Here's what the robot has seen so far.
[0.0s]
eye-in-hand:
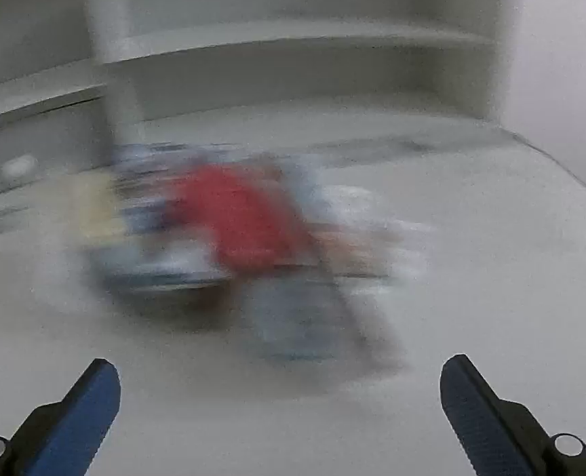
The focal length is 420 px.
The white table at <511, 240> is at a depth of 13.2 inches.
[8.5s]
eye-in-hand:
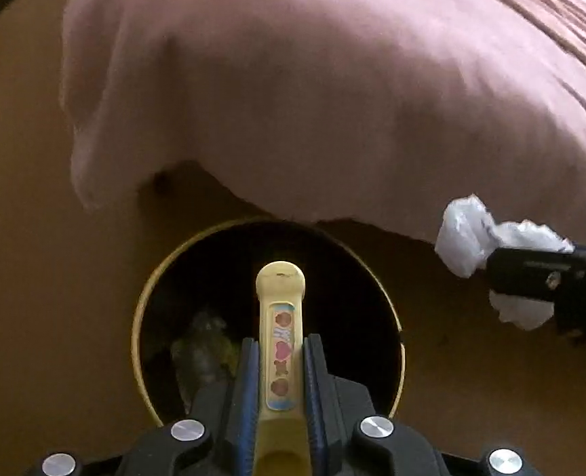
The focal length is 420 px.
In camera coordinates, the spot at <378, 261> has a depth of 27.8 inches.
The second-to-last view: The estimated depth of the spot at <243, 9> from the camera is 19.3 inches.
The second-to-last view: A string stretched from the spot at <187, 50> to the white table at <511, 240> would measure 13.8 inches.
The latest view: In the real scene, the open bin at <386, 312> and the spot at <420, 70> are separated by 8.7 inches, point to point.
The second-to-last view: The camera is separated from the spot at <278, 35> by 16.0 inches.
